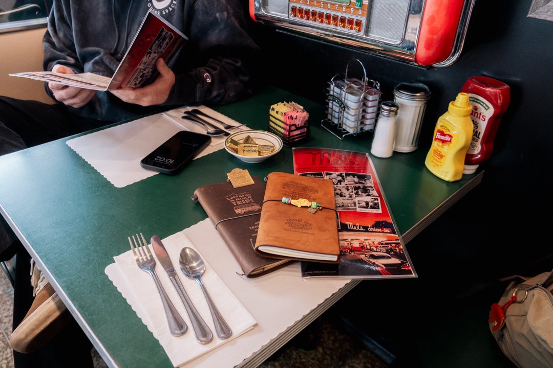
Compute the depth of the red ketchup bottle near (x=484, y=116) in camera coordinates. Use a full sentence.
Along the camera's viewing axis, the red ketchup bottle near (x=484, y=116) is 786 mm out.
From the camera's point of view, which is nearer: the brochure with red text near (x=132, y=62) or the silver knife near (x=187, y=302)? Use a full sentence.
Of the brochure with red text near (x=132, y=62) and the silver knife near (x=187, y=302), the camera is closer to the silver knife.
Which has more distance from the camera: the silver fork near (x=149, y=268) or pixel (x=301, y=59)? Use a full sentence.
Comparing how far pixel (x=301, y=59) and the silver fork near (x=149, y=268) are from the camera, the farther is pixel (x=301, y=59).
